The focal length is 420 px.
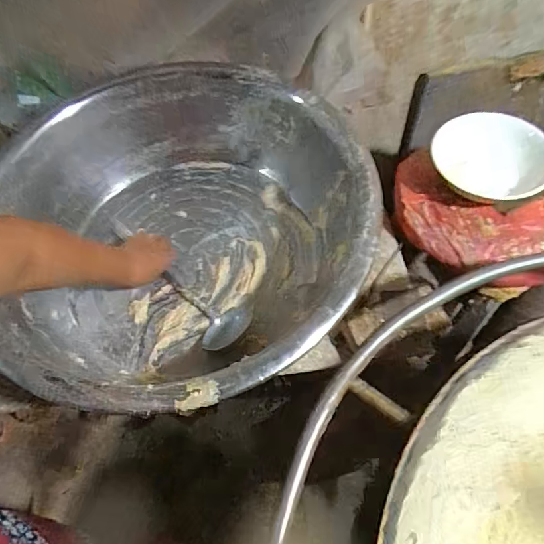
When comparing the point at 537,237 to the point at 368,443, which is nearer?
the point at 537,237

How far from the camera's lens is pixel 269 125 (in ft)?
2.586

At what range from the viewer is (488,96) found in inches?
36.72

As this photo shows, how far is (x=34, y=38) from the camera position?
72.1 centimetres

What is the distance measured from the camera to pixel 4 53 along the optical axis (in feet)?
2.436

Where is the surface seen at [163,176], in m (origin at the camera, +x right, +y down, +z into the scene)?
(-0.226, -0.198, 0.870)

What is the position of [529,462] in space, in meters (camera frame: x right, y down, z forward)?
(0.238, 0.176, 0.406)

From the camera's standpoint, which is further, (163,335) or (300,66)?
(300,66)

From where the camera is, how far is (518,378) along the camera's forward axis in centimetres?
44.6

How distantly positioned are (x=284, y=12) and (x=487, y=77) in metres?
0.453

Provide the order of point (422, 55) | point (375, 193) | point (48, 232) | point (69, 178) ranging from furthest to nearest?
1. point (422, 55)
2. point (69, 178)
3. point (375, 193)
4. point (48, 232)

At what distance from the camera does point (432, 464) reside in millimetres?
409

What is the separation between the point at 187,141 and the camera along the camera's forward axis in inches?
33.62

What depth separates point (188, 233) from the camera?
807 mm

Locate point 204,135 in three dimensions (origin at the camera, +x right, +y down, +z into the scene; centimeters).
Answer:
(-13.7, -27.8, 84.7)

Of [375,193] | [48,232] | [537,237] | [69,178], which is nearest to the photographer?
[48,232]

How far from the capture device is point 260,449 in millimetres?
1250

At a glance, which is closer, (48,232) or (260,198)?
(48,232)

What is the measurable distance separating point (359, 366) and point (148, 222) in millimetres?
521

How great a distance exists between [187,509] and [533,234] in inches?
43.71

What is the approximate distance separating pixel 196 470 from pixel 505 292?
0.971 meters

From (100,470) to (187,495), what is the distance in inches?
10.39

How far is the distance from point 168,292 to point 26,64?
49.6 centimetres
